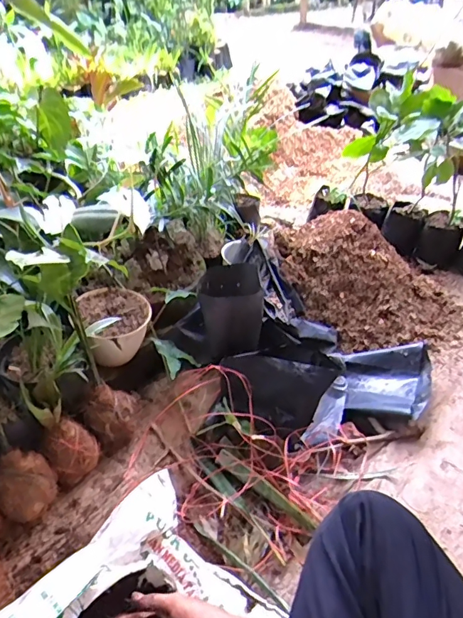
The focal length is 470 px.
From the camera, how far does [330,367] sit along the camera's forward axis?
2.792ft

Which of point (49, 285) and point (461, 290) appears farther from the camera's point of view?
point (461, 290)

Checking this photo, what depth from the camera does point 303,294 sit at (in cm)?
107.1

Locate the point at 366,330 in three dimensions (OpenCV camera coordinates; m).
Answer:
(0.310, 0.048, 1.070)

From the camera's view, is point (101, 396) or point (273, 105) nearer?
point (101, 396)

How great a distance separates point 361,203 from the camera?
1.390m

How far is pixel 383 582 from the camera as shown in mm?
480

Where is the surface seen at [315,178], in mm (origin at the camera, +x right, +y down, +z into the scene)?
(339, -527, 1891)

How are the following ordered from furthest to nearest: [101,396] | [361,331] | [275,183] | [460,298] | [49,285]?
1. [275,183]
2. [460,298]
3. [361,331]
4. [101,396]
5. [49,285]

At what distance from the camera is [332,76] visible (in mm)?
2241

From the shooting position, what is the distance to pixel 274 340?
37.19 inches

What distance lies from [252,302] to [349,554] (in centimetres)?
46.0

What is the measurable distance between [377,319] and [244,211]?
1.687 ft

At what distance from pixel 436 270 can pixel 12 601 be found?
4.037 feet

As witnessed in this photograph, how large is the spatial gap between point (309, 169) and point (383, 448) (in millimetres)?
1357

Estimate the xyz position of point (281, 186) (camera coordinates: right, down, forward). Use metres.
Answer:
(0.197, -0.482, 1.845)

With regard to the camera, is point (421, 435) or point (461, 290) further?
point (461, 290)

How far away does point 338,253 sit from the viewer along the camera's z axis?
107.9 centimetres

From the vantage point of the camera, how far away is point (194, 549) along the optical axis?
764mm

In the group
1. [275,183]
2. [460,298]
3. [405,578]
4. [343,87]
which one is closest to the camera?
[405,578]

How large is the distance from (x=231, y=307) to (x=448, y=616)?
0.538 metres

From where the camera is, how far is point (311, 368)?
32.97 inches

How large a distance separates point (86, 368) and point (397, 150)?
1022mm
